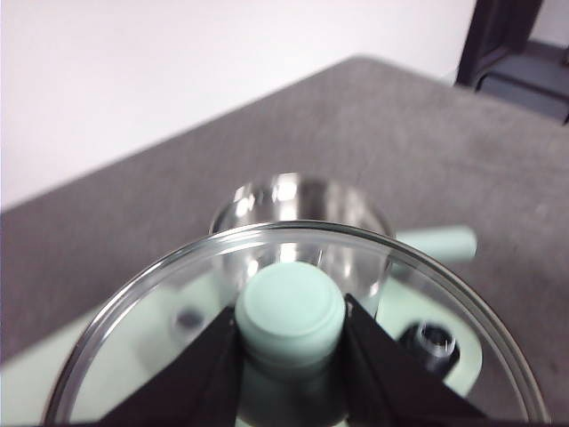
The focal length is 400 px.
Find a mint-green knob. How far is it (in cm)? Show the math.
Location: (289, 309)
Edge pixels: (290, 262), (290, 371)
Apparent size = 371 - 262 = 109 px
Physical size ~ 3.0 cm
Depth = focal length * physical size / apparent size = 400 * 3.0 / 109 = 11.0 cm
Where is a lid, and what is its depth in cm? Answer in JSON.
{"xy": [100, 377], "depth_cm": 14.5}
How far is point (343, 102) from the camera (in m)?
0.794
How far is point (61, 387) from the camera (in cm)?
13.8
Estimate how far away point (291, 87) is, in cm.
83.4
